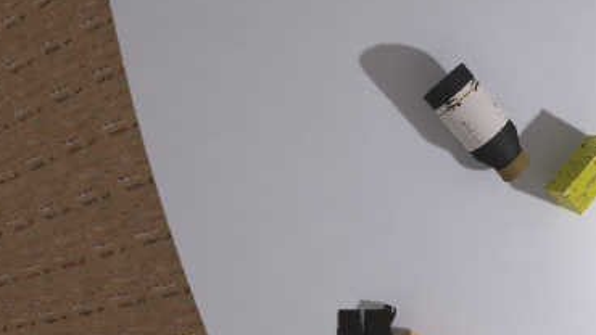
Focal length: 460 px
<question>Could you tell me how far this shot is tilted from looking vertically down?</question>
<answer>roughly 9 degrees</answer>
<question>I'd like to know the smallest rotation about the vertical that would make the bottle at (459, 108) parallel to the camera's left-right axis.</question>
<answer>roughly 48 degrees</answer>
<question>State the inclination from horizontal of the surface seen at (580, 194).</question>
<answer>roughly 0 degrees</answer>
